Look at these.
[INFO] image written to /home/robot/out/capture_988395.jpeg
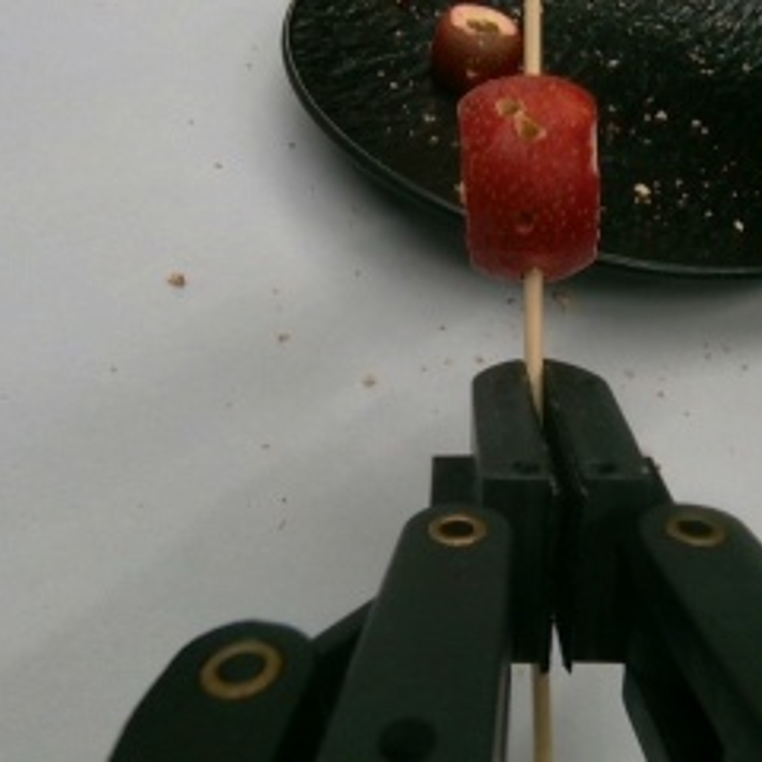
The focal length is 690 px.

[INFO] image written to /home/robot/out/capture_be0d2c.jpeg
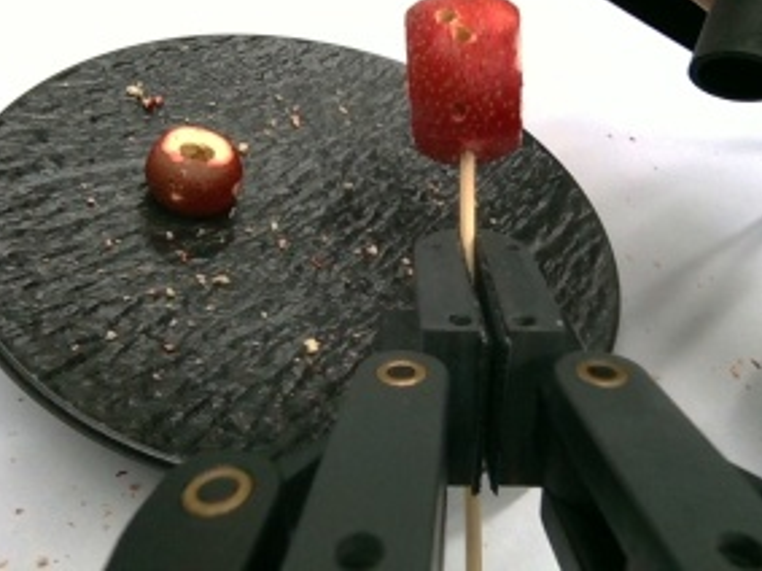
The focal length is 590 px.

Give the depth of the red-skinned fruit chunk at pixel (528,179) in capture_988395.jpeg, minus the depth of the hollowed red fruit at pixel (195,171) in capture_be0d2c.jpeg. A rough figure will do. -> -94mm.
